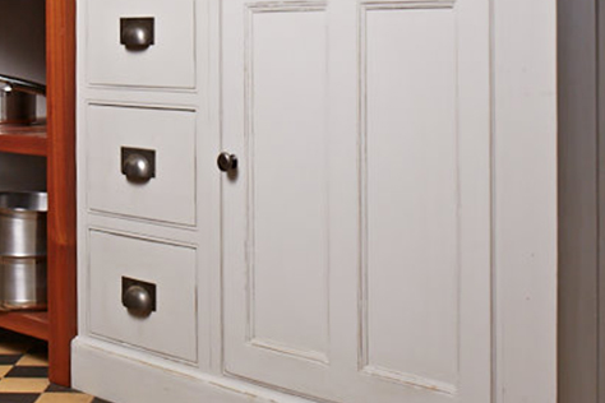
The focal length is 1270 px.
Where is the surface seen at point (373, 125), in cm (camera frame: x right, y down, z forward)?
(12, -13, 220)

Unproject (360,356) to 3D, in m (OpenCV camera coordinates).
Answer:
(0.10, 0.27, 2.26)

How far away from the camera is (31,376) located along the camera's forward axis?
3002mm

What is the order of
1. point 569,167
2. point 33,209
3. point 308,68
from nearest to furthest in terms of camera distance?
point 569,167
point 308,68
point 33,209

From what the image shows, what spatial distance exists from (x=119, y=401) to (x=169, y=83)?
696mm

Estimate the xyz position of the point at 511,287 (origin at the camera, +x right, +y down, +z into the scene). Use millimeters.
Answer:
(323, 132, 1989)

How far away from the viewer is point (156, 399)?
8.74ft

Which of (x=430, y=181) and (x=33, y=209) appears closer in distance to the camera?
(x=430, y=181)

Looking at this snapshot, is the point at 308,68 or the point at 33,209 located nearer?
the point at 308,68

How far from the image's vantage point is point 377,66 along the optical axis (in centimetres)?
218

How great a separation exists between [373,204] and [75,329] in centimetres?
98

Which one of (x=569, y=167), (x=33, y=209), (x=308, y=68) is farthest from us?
(x=33, y=209)

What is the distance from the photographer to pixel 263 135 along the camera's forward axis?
241cm

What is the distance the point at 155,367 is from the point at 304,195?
1.90ft

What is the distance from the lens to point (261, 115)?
2.41m

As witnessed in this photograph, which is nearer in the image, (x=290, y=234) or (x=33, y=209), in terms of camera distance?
(x=290, y=234)

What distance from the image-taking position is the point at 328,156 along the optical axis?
229 centimetres

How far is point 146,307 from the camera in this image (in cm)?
268

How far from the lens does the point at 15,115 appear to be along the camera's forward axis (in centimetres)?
338

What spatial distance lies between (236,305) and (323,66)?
0.52 metres

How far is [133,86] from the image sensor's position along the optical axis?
8.84ft

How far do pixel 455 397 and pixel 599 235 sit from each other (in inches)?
13.9

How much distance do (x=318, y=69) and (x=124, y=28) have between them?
588mm
